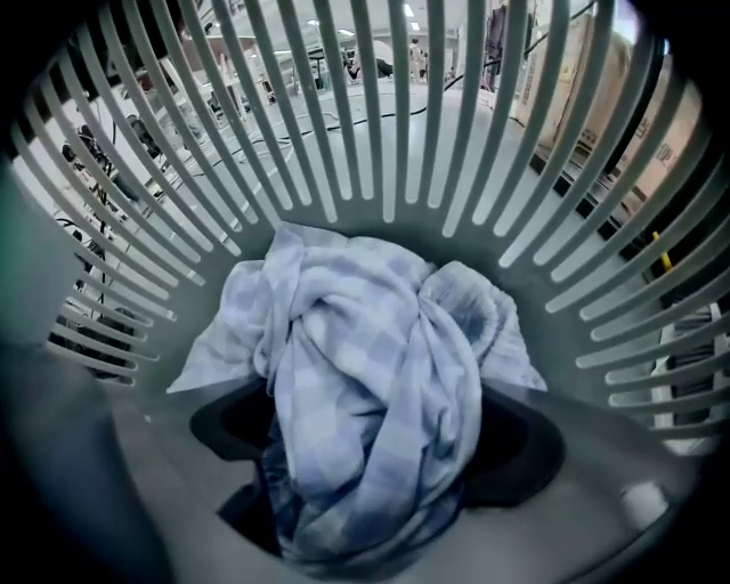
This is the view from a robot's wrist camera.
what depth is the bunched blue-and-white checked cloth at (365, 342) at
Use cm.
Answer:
From where the picture was taken, the bunched blue-and-white checked cloth at (365, 342) is about 7.2 cm away.
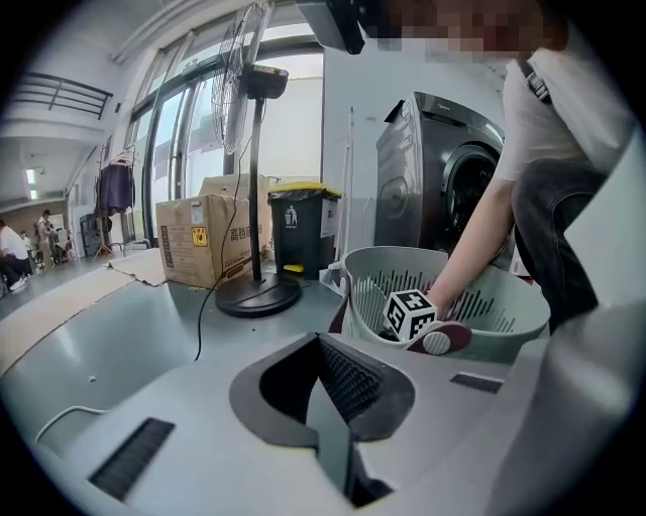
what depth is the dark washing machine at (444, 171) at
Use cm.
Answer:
From where the picture was taken, the dark washing machine at (444, 171) is about 36.6 cm away.
